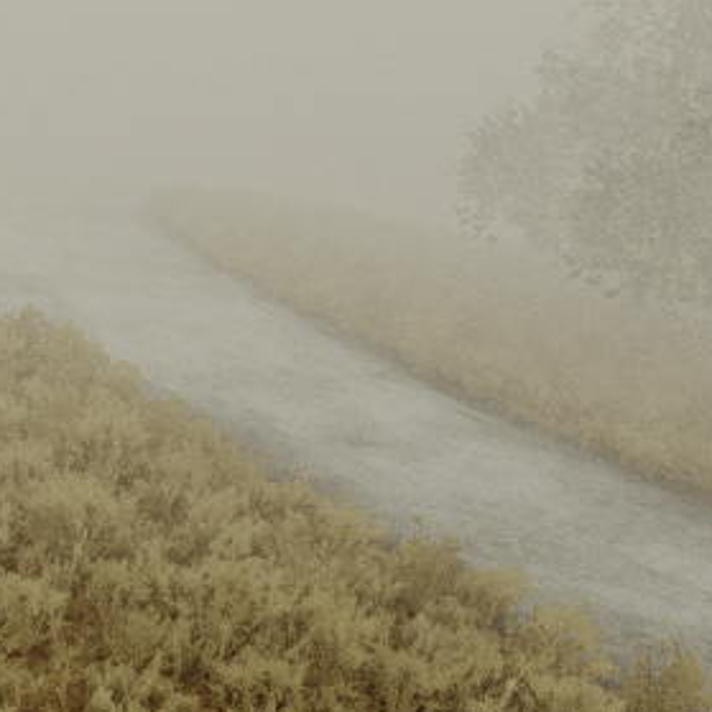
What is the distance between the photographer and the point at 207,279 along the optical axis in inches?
693

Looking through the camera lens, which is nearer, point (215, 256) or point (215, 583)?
point (215, 583)

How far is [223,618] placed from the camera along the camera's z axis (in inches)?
203

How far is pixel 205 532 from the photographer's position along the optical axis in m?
5.89

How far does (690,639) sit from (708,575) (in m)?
1.77

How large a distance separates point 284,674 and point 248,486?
2.87 m

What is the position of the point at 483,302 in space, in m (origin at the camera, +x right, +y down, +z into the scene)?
(2.92, -1.16, 21.22)

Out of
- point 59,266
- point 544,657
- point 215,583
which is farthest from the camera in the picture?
point 59,266

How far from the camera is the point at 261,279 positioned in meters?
18.6

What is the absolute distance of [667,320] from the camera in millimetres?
22913

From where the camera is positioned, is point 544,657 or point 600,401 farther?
point 600,401

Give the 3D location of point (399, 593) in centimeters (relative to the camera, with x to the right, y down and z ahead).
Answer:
(32, 186, 629)

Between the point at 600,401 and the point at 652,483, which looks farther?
the point at 600,401

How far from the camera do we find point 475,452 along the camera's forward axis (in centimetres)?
1103

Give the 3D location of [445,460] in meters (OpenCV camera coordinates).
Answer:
(1.05, 1.35, 10.42)

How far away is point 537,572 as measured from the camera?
7.96m

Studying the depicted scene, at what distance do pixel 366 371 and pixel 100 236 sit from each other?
9.34m

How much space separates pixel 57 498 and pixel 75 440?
1620 millimetres

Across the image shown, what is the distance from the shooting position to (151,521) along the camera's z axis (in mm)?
6298

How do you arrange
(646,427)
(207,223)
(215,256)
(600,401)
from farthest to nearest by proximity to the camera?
(207,223), (215,256), (600,401), (646,427)

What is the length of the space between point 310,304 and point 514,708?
41.1ft

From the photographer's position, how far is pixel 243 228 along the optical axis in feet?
76.9
